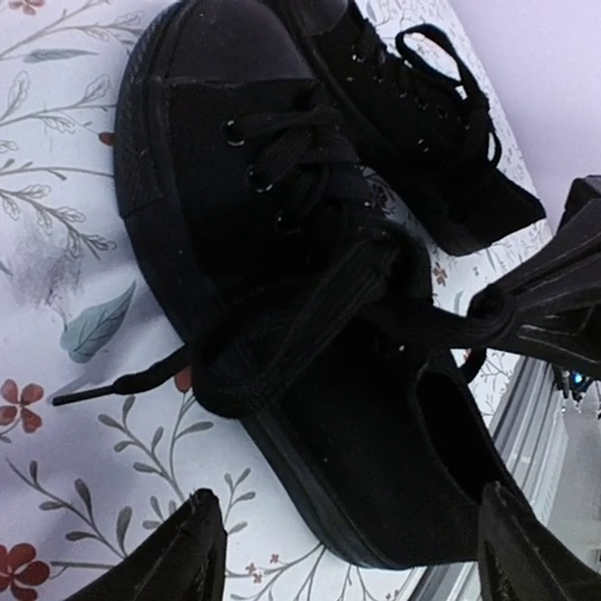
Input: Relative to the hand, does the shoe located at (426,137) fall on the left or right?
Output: right
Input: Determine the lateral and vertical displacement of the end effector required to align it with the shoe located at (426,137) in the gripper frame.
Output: 41 millimeters to the right, then 70 millimeters up
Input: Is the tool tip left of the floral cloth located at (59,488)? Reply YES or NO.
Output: NO
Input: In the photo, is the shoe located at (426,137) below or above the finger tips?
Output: above
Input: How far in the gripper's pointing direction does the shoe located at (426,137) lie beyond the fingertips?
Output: 175 millimeters
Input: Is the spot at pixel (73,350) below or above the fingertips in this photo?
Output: above
